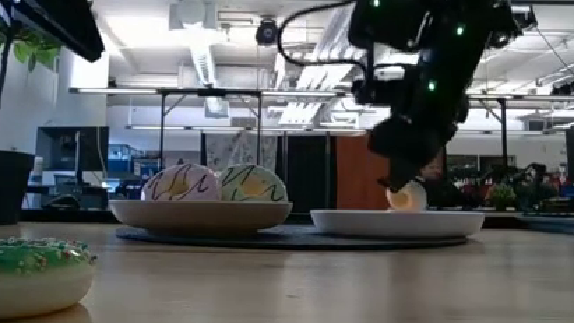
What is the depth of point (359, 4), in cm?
45.9
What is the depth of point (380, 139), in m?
0.44
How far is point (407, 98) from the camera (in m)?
0.48
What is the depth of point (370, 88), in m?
0.48
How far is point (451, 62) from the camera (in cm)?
44.0
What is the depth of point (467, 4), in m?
0.43
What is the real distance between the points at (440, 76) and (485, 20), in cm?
6.2
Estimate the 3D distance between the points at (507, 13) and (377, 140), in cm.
16.2
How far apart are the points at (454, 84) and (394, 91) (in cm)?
5.9
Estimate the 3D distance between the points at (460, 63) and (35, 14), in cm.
38.5
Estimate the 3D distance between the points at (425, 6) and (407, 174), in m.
0.18
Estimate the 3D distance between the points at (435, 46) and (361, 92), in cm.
8.5
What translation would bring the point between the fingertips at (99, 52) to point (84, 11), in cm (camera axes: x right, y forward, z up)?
-0.5, -2.2, 2.6
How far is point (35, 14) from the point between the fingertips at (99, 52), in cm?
5.8
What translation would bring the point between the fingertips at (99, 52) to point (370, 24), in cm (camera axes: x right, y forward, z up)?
24.6, 9.1, 4.9
